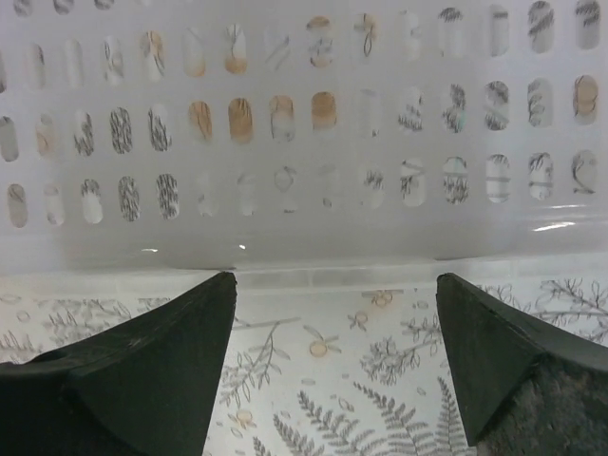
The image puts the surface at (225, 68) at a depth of 19.0 cm.
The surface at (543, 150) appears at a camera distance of 17.9 cm.
